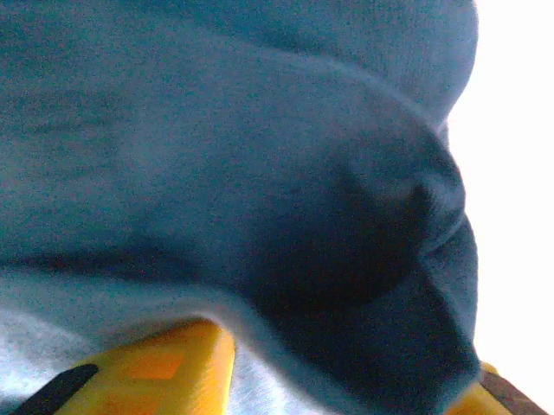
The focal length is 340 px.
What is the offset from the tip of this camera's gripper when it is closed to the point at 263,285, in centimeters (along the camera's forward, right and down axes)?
(0.2, -0.5, -1.2)

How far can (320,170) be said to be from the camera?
87 millimetres

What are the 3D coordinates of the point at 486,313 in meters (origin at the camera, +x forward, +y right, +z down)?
(0.161, 0.101, 0.051)

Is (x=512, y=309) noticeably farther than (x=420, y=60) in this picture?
Yes

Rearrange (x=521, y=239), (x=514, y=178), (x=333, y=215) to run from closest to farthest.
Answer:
(x=333, y=215) → (x=514, y=178) → (x=521, y=239)

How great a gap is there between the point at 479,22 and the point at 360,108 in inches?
1.49

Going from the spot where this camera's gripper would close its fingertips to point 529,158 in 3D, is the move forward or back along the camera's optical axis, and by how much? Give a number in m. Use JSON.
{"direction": "forward", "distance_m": 0.024}

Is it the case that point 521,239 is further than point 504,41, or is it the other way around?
point 521,239

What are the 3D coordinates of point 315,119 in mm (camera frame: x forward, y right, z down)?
(81, 9, -21)

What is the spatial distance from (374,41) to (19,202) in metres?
0.085

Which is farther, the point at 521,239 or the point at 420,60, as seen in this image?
the point at 521,239

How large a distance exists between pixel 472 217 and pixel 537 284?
3.35 inches

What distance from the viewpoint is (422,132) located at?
93 millimetres

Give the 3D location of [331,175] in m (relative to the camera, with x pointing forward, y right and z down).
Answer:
(0.089, 0.014, -0.008)

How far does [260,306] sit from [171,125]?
55mm

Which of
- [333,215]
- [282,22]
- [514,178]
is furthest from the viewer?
[514,178]

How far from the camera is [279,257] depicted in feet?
0.311

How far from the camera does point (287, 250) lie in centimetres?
9.5

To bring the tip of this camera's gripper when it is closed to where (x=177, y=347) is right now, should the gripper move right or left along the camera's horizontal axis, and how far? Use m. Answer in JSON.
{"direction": "left", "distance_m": 0.022}

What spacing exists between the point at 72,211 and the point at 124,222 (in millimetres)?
11

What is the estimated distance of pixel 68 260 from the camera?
0.074 metres

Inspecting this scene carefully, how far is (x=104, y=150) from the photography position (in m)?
0.071

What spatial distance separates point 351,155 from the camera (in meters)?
0.088

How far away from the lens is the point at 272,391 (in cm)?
11.4

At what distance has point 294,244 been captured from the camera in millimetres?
95

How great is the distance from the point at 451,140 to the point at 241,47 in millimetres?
67

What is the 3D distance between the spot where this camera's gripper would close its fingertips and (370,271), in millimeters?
35
